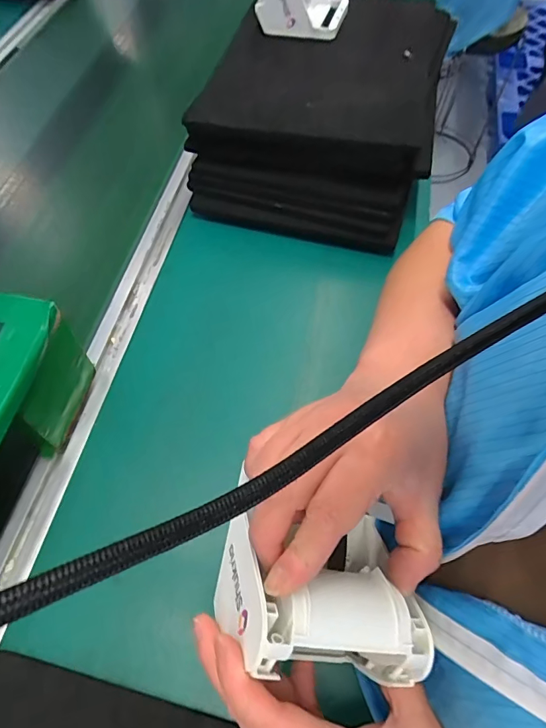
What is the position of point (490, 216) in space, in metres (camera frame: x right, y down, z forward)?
(0.133, -0.090, 0.292)

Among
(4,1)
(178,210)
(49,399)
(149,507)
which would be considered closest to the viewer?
(49,399)

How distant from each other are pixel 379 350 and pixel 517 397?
3.48 inches

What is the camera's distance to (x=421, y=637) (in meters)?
0.20

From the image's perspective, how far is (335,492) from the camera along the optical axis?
0.19 metres

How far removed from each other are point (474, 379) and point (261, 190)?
376 millimetres

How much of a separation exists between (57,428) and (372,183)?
0.41 metres

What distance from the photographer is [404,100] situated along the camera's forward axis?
20.09 inches

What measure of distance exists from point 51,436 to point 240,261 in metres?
0.29

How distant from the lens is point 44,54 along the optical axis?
0.88 meters

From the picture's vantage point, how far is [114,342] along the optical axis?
0.45 meters

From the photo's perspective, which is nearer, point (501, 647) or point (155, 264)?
point (501, 647)

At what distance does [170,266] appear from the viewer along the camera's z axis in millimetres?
500

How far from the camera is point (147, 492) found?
1.303 feet

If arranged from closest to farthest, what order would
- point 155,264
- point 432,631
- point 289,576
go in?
point 289,576 < point 432,631 < point 155,264

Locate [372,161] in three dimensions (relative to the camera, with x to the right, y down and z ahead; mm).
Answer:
(100, -210, 483)

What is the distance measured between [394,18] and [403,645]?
0.73m

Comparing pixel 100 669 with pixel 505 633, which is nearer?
pixel 505 633

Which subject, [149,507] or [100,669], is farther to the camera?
[149,507]

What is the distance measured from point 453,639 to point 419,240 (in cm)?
29.9

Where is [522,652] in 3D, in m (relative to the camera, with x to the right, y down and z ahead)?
(0.101, 0.120, 0.177)

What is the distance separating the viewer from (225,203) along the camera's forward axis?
1.778ft

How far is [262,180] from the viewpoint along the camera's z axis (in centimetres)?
51.7
